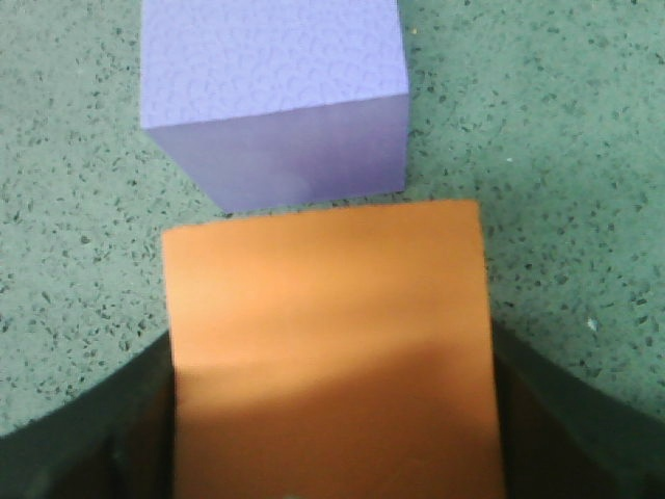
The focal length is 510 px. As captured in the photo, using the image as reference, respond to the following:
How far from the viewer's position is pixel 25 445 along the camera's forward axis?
0.218ft

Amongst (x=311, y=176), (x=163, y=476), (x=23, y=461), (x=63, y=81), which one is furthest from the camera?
(x=63, y=81)

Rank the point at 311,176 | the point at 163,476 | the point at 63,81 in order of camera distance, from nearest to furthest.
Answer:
the point at 163,476
the point at 311,176
the point at 63,81

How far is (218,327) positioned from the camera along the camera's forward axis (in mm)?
89

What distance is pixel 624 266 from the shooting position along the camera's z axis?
0.151 meters

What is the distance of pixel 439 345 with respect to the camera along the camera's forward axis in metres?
0.089

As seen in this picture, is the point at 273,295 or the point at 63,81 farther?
the point at 63,81

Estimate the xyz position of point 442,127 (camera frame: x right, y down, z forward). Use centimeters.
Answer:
(3.6, -3.3, 17.0)

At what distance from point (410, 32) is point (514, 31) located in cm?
3.6

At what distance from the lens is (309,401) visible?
0.088 metres

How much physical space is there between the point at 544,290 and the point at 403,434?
0.272 feet

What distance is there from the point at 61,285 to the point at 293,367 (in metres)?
0.116

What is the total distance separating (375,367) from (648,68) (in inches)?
5.77

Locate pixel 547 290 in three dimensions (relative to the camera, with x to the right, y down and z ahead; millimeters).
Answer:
(63, 19, 152)

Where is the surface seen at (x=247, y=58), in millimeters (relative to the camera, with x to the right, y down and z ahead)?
(-19, -38, 116)

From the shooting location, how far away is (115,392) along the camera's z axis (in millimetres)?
81

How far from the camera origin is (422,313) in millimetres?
89

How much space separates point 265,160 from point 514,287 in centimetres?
8.3

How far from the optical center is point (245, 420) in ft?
0.290

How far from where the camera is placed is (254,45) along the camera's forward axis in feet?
0.384

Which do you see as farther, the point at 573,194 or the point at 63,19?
the point at 63,19

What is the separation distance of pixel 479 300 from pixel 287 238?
35mm

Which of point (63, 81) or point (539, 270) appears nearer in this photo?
point (539, 270)
